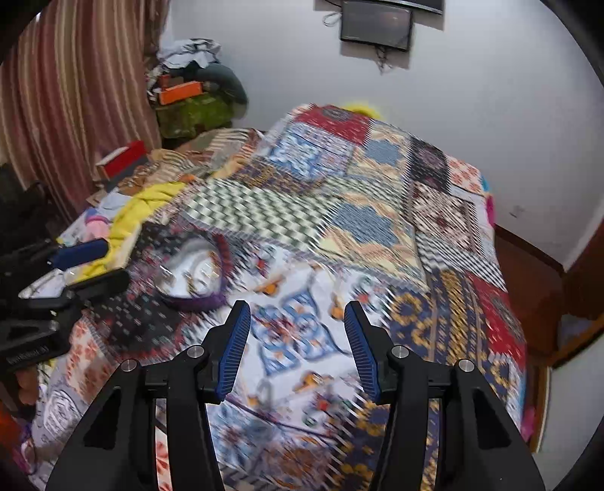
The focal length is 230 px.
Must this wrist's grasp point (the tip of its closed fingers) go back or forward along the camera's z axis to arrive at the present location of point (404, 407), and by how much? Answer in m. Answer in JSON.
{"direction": "back", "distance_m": 0.080}

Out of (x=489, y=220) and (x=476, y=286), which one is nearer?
(x=476, y=286)

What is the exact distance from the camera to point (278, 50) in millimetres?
1126

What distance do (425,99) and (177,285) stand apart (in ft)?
4.899

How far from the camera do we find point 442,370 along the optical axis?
6.5 centimetres

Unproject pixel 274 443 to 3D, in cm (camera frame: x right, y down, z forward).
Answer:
(-1.8, 18.3, 16.4)

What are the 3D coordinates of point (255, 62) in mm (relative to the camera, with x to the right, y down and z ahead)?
(-272, -1319, 1238)

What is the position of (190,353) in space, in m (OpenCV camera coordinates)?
(-0.038, 0.038, 0.074)

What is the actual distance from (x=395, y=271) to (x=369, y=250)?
5.3cm

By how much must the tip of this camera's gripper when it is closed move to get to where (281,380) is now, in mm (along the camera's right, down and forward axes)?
(-14, 102, 91)

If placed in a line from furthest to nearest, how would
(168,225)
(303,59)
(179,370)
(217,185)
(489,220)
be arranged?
1. (303,59)
2. (489,220)
3. (217,185)
4. (168,225)
5. (179,370)

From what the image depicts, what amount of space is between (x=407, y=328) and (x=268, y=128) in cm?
176.3

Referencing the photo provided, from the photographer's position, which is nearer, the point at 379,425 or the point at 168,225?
the point at 379,425

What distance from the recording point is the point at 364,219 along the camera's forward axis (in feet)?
1.289

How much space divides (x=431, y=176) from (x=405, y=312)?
513mm

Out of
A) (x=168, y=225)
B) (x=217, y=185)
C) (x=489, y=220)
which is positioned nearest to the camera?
(x=168, y=225)

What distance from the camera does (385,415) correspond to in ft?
0.516

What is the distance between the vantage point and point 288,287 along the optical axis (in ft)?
0.940

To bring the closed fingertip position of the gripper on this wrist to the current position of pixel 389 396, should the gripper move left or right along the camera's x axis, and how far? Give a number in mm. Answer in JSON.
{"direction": "right", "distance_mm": 31}

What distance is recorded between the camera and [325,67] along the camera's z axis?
1123 millimetres

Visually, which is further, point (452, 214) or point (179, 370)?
point (452, 214)

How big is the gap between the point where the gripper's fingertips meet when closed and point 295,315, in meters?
0.150

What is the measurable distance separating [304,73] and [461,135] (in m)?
1.069

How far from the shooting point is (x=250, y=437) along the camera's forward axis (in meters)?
0.168

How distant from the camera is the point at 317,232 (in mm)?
337

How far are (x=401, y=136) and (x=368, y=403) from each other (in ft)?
2.516

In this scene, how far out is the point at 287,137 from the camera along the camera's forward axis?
619 millimetres
